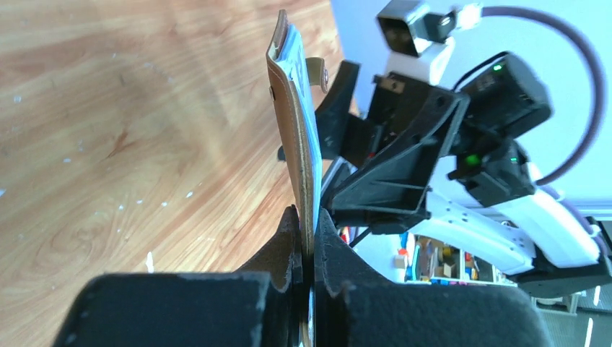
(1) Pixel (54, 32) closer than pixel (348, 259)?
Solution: no
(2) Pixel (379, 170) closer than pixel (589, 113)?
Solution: yes
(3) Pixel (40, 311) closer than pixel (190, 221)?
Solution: yes
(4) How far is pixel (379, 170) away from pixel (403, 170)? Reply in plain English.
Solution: The real-world distance between pixel (379, 170) and pixel (403, 170) is approximately 2.7 cm.
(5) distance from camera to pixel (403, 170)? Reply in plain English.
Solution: The estimated depth of pixel (403, 170) from the camera is 25.4 cm.
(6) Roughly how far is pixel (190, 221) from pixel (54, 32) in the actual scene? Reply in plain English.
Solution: The actual distance between pixel (190, 221) and pixel (54, 32) is close to 16.0 cm.
